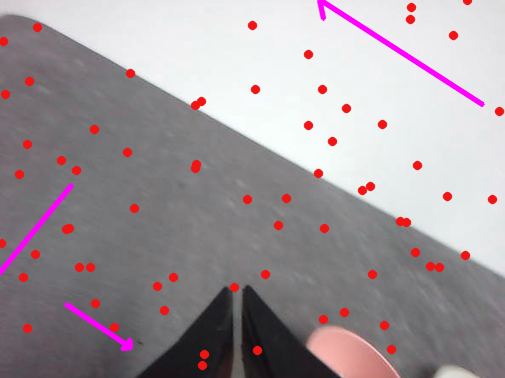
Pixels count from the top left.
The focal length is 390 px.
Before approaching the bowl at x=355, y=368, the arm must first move 113 mm right and 209 mm down.
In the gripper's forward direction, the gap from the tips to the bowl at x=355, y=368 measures 193 mm.
